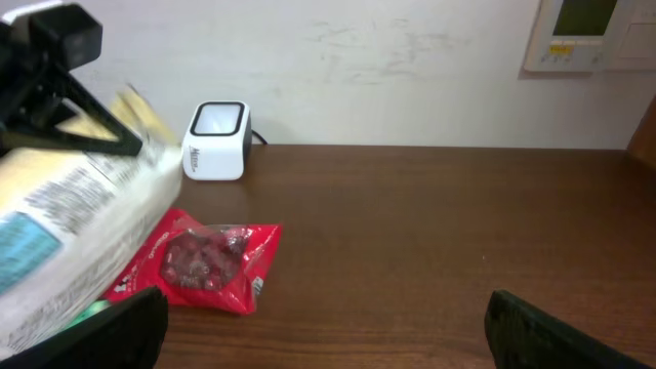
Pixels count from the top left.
Q: How far do I need to slide sideways to line up with the red snack bag located at (x=206, y=261)?
A: The off-center distance of the red snack bag located at (x=206, y=261) from the gripper centerline is 104 millimeters to the left.
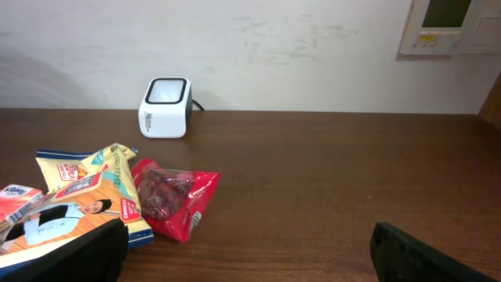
Q: How far do I need to slide sideways to line up with the red snack bag located at (x=174, y=191)?
A: The off-center distance of the red snack bag located at (x=174, y=191) from the gripper centerline is 88 millimeters to the left.
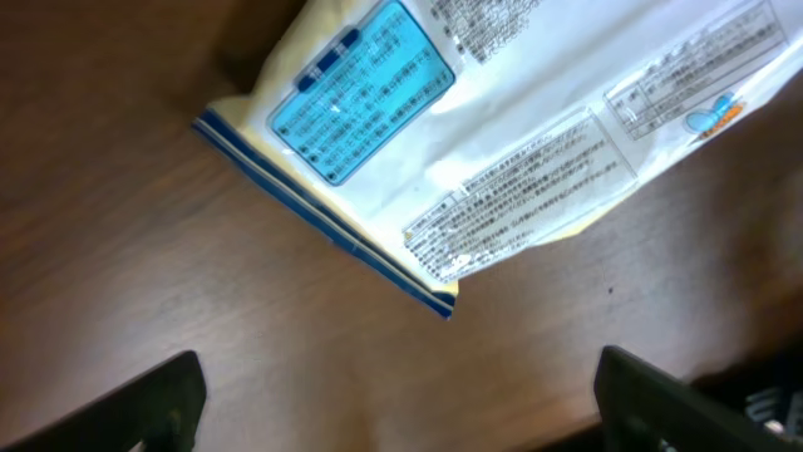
Q: How far do I need to slide sideways to line up with the packet located at (x=449, y=124)?
A: The off-center distance of the packet located at (x=449, y=124) from the gripper centerline is 17 millimeters to the right.
